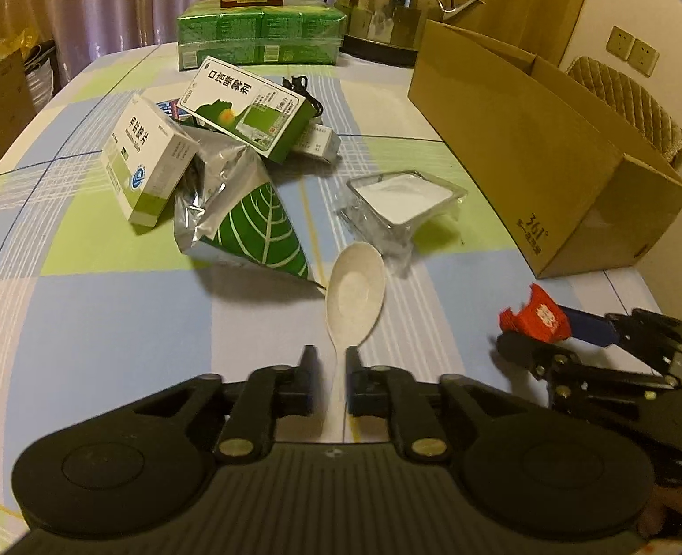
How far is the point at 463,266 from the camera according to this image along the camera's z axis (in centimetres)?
23.6

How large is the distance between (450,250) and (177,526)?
0.244 m

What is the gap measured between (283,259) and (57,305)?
162 millimetres

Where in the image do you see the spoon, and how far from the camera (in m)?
[355,288], 0.197 m

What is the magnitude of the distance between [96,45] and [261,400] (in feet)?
5.453

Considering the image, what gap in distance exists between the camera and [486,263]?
243 mm

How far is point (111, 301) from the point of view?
17.2cm

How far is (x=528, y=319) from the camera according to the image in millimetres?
169

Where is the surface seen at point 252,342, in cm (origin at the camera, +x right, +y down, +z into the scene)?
(-4.9, 3.6, 17.5)

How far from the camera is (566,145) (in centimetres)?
18.5

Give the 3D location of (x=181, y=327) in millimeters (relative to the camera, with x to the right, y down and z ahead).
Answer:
(-91, 29, 172)

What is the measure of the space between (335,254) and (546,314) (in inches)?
5.66

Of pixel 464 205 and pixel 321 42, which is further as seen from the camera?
pixel 321 42

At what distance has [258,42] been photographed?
400 millimetres

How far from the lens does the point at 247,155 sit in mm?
197

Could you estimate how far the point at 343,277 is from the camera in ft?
0.648

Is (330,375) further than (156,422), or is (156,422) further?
(330,375)

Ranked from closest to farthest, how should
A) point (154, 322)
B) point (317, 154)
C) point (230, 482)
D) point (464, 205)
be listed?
1. point (230, 482)
2. point (154, 322)
3. point (317, 154)
4. point (464, 205)
